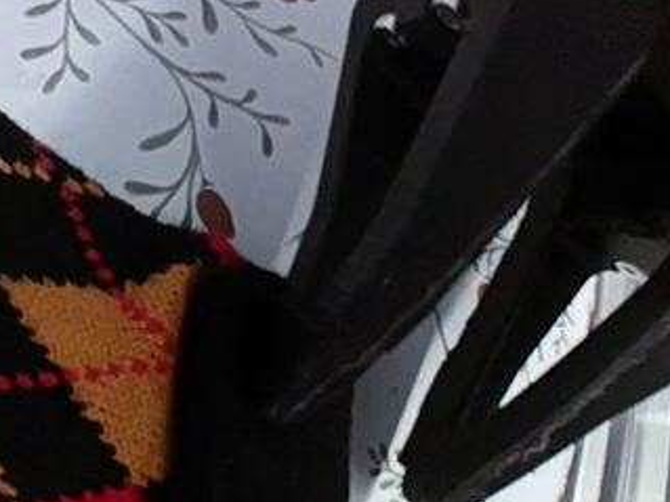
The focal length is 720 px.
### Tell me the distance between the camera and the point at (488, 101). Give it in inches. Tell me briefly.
3.2 in.

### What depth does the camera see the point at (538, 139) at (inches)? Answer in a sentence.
I'd say 3.3 in.

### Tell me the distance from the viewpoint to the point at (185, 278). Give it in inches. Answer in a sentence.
It's roughly 4.4 in from the lens.

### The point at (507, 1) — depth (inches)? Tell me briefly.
Looks like 3.1 in.

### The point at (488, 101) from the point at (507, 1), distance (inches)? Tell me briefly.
0.5 in

